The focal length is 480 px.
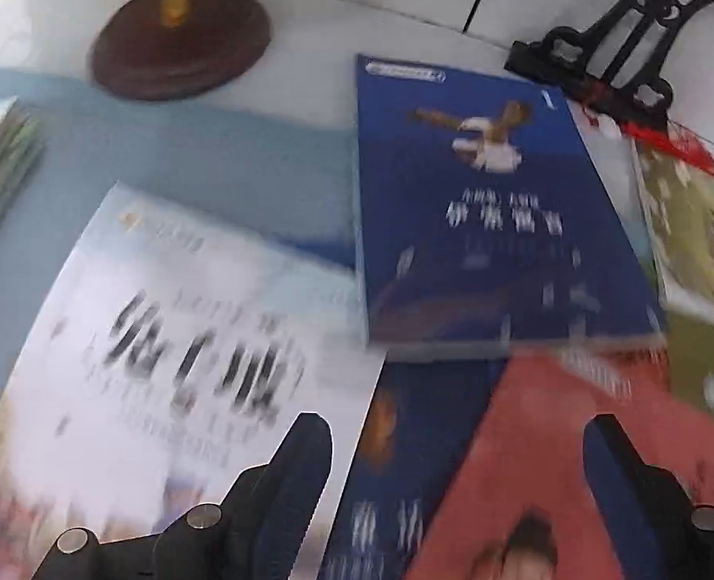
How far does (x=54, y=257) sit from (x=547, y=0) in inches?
14.93

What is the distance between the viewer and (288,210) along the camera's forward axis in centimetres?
25.2

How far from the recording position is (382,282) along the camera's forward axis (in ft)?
0.74

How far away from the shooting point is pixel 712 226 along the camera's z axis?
11.70 inches

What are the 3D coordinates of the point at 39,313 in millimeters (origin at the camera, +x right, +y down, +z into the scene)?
(-165, 11, 209)

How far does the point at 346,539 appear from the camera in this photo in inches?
6.97

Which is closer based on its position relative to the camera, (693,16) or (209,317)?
(209,317)

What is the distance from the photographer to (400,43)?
0.34 m

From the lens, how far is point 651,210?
0.29m

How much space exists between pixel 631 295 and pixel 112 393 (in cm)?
27.1

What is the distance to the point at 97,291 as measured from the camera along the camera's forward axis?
21.7 cm

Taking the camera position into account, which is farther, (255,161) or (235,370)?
(255,161)

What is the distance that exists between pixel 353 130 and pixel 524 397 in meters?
0.18

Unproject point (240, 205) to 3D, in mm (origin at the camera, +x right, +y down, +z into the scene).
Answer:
(-63, -44, 250)

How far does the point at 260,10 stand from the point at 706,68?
14.27 inches

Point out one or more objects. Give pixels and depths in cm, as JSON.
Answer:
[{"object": "black stand", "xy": [661, 7], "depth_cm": 24.8}, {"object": "light blue mat", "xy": [208, 143], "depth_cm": 26.8}, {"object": "red book", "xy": [537, 559], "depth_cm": 17.5}, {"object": "dark blue book", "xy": [498, 222], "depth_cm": 25.0}, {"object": "white book", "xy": [176, 371], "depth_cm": 20.6}]

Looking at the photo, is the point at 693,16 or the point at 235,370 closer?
the point at 235,370

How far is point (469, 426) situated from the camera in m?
0.20
